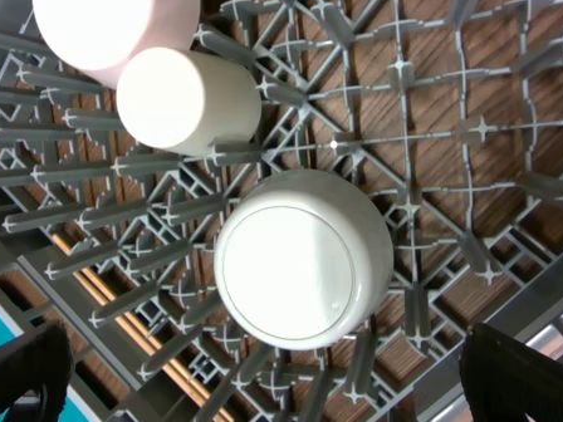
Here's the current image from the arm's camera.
Input: Which way should the camera pan to bring the cup to the middle of the frame: left or right?
Output: left
Input: Is the horizontal gap from the cup to the left edge bigger than half the image width?
Output: no
